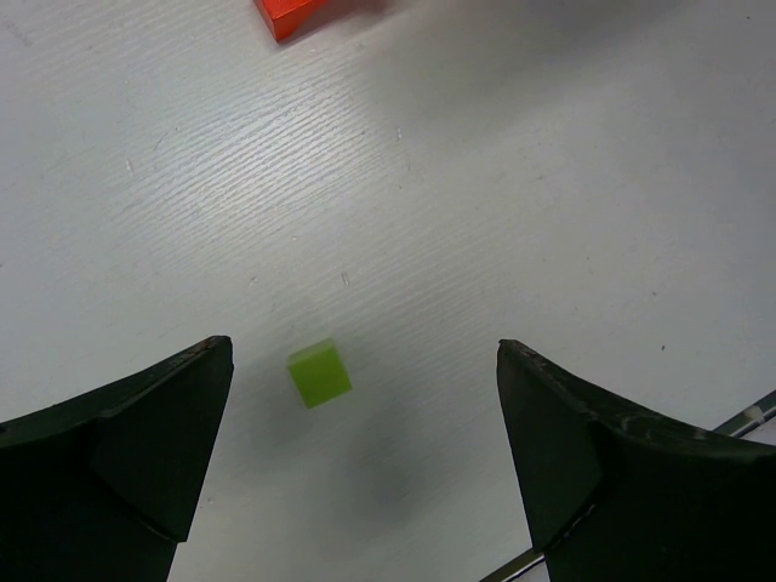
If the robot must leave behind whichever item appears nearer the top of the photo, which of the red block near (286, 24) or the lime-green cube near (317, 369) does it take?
The lime-green cube.
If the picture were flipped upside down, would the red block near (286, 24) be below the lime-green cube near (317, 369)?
Yes.
